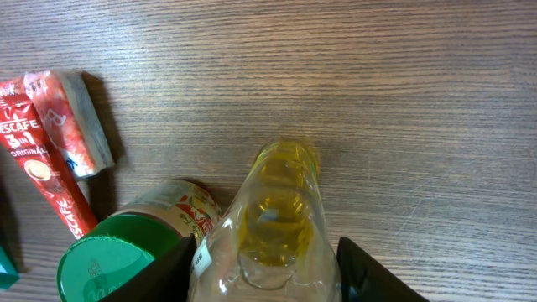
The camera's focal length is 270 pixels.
> Looking at the image, how far left or right of the fingertips is the green-lidded jar at (x=135, y=236)?
a. left 0.063 m
b. right 0.063 m
a. left 0.063 m
> What distance is the green-lidded jar at (x=135, y=236) from the camera at?
a. 0.131 m
b. 0.069 m
a. 0.131 m
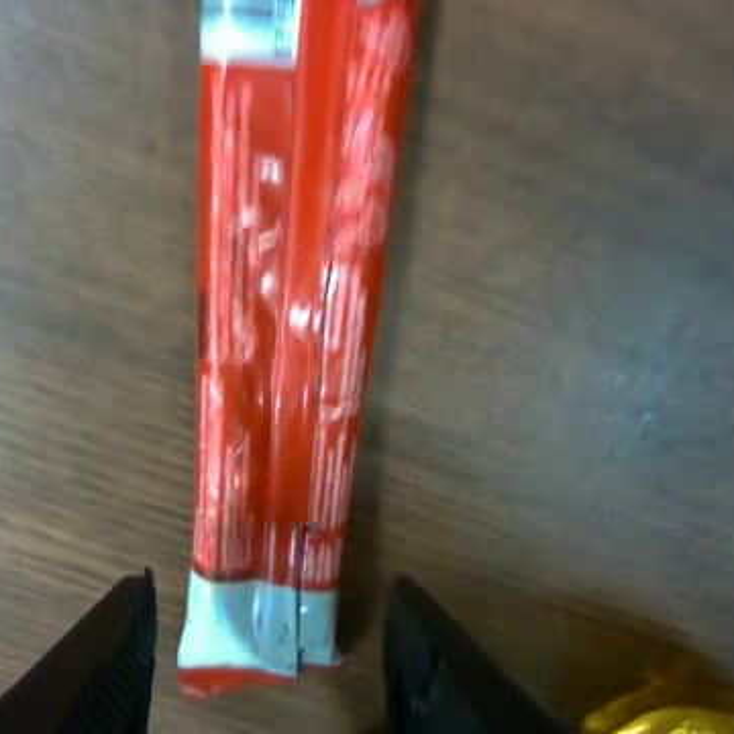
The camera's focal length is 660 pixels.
> Looking at the image, how far left or right of the fingertips is the thin red packet at (x=308, y=60)?
right 0.005 m
> What distance is the thin red packet at (x=308, y=60) from the camera at?
a. 0.086 m
b. 0.153 m
c. 0.048 m
d. 0.027 m
a. 0.086 m
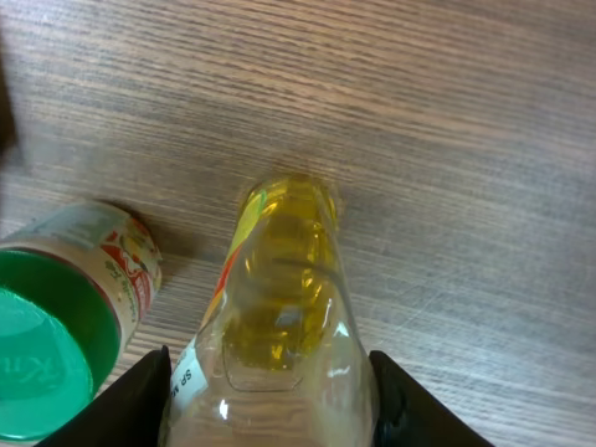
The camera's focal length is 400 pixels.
> Looking at the image, how far left or right of the fingertips is the green-lidded jar at (x=14, y=334)?
a. left 0.080 m
b. right 0.080 m
a. left 0.080 m
> What distance is the green-lidded jar at (x=14, y=334) from the camera at?
a. 0.126 m
b. 0.248 m
a. 0.126 m
